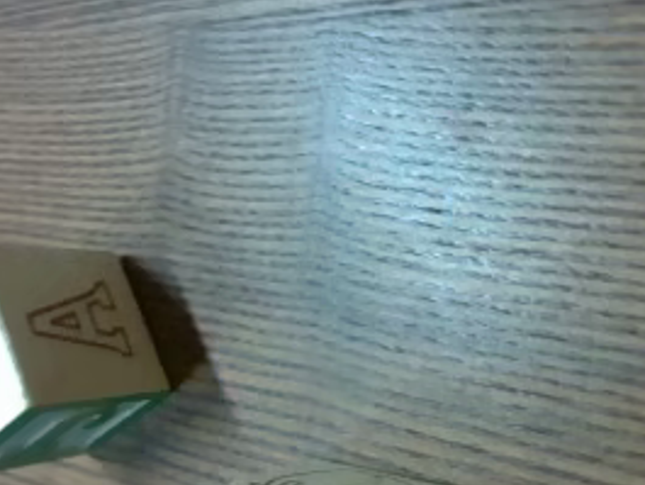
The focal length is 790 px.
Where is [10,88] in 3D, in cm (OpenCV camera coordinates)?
(-6.7, -3.3, 18.8)

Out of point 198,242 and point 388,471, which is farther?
point 198,242

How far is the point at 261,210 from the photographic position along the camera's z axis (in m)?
0.143

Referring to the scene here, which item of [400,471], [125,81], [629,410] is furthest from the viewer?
[125,81]

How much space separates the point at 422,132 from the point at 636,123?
34 millimetres

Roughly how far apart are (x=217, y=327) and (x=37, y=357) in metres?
0.030

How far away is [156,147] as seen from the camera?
6.29 inches

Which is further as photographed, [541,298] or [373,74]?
[373,74]

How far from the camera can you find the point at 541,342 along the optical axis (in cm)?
10.9

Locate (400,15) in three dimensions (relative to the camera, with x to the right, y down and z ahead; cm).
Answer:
(1.3, -3.6, 12.8)

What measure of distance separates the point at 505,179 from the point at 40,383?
80 millimetres

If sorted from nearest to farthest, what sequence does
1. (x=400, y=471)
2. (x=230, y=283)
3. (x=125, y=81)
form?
(x=400, y=471) < (x=230, y=283) < (x=125, y=81)

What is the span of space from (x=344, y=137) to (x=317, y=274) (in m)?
0.023

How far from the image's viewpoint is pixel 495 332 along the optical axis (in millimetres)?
114

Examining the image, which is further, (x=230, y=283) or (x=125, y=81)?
(x=125, y=81)

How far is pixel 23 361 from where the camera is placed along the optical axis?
0.434 feet

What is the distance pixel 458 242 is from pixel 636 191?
28 mm

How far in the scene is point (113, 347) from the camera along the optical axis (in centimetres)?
14.7

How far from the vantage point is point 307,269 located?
13.6 centimetres

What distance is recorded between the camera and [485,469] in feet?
0.370

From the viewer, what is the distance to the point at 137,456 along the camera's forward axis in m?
0.158

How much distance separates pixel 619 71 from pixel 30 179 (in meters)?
0.128

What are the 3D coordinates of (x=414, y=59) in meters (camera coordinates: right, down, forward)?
(0.015, -0.028, 0.126)
